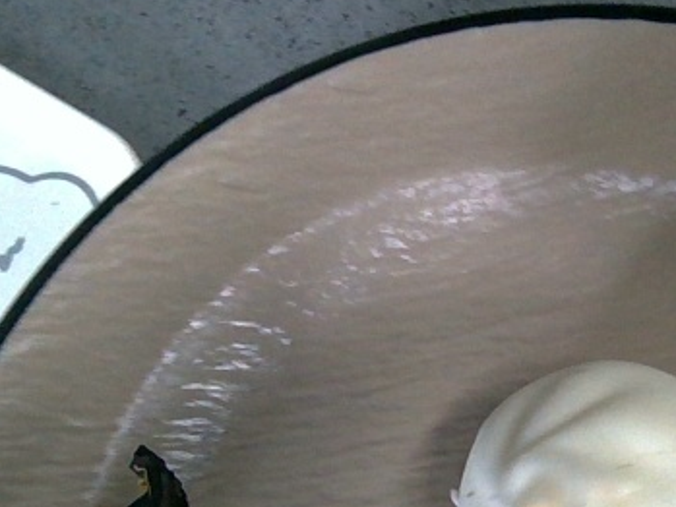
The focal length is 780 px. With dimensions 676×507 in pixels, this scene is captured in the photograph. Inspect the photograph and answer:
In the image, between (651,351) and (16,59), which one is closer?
(651,351)

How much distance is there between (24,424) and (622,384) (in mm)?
111

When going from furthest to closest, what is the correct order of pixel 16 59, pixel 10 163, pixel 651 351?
pixel 16 59 → pixel 10 163 → pixel 651 351

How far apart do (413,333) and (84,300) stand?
66 millimetres

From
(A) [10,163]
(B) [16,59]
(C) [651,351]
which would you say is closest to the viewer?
(C) [651,351]

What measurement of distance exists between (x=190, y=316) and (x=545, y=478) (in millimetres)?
87

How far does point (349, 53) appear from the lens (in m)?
0.164

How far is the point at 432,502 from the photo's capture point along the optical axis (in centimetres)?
14.3

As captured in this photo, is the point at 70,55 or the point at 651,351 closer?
the point at 651,351

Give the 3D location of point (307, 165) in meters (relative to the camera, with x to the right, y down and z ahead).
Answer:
(-0.006, -0.018, 0.165)

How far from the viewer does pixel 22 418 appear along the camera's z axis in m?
0.152

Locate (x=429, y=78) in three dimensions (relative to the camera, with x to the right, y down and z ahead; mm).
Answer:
(19, -35, 160)

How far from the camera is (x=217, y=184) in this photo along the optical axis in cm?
16.5

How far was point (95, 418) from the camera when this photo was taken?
0.510 feet

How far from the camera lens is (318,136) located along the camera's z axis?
0.164m

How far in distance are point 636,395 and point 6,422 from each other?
116mm

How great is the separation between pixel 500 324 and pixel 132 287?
0.075m

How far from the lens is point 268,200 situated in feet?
0.543

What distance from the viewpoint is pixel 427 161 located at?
162 mm

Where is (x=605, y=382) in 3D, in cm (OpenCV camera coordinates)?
(4.0, 1.9, 11.2)

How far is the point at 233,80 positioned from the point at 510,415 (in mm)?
157

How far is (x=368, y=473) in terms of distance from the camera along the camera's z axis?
0.149 meters

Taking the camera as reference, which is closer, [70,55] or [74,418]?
[74,418]
